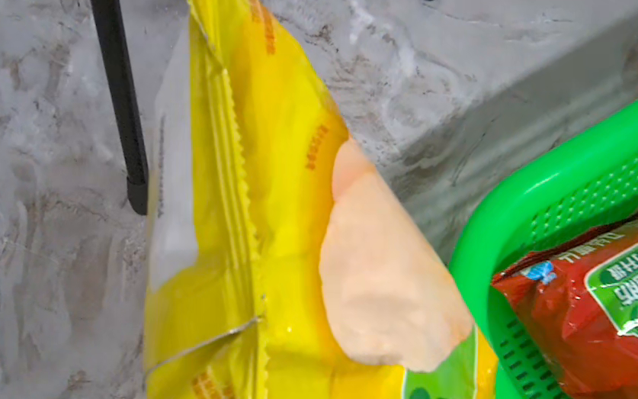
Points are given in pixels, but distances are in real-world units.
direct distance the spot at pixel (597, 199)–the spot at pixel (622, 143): 36 millimetres
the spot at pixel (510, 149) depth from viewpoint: 345 millimetres
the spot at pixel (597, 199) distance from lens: 266 millimetres
